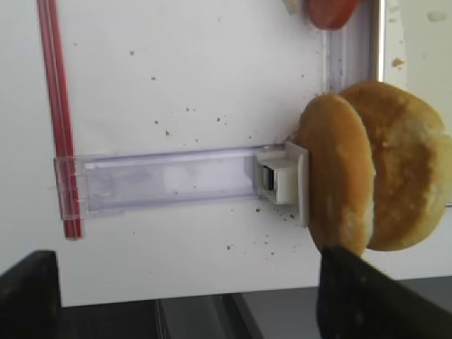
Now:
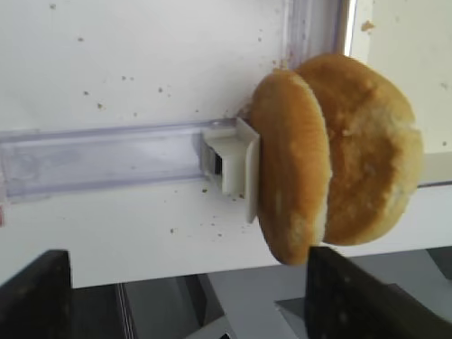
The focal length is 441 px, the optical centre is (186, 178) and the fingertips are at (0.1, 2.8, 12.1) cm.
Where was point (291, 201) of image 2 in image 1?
[341, 197]
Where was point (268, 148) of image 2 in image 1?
[316, 160]
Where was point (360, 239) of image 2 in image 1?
[406, 241]
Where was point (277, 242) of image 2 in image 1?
[329, 241]
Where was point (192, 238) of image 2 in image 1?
[247, 255]
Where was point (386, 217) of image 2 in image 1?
[428, 215]
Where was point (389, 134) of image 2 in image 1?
[423, 140]
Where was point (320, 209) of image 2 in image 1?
[368, 203]
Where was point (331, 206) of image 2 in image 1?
[377, 210]
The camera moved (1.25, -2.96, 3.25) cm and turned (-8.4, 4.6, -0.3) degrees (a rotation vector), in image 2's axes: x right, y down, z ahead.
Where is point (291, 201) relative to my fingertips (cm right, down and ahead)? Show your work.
In image 1: (341, 197)
Lens distortion: small
Without the rotation = (341, 197) rotated by (8.4, -4.6, 0.3) degrees = (303, 133)
Parallax in y = 133 - 201 = -68 px
Pixels from centre = 133 - 178 = -45 px
Depth = (focal length * move down - pixels from centre * move ahead) / parallax = (441 * (-2.96) - (-45) * 3.25) / (-68) = (-1305.36 - (-146.25)) / (-68) = -1159.11 / (-68) = 17.0 cm
Right of the camera = (x - centre x) * depth / focal length = (291 - 186) * 17.0 / 441 = 4.0 cm
Down from the camera = (y - centre y) * depth / focal length = (201 - 178) * 17.0 / 441 = 0.9 cm
Offset = (right, down, depth) - fingertips = (4.0, 0.9, 17.0) - (0.1, 2.8, 12.1) = (3.9, -1.9, 4.9) cm
Between the fingers? no
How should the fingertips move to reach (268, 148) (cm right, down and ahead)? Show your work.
In image 1: (316, 160)
Lens distortion: small
Without the rotation = (316, 160) rotated by (8.4, -4.6, 0.3) degrees = (280, 96)
Parallax in y = 96 - 148 = -52 px
Pixels from centre = 96 - 178 = -82 px
Depth = (focal length * move down - pixels from centre * move ahead) / parallax = (441 * (-2.96) - (-82) * 3.25) / (-52) = (-1305.36 - (-266.5)) / (-52) = -1038.86 / (-52) = 20.0 cm
Right of the camera = (x - centre x) * depth / focal length = (268 - 186) * 20.0 / 441 = 3.7 cm
Down from the camera = (y - centre y) * depth / focal length = (148 - 178) * 20.0 / 441 = -1.4 cm
Offset = (right, down, depth) - fingertips = (3.7, -1.4, 20.0) - (0.1, 2.8, 12.1) = (3.6, -4.2, 7.9) cm
Between the fingers? no
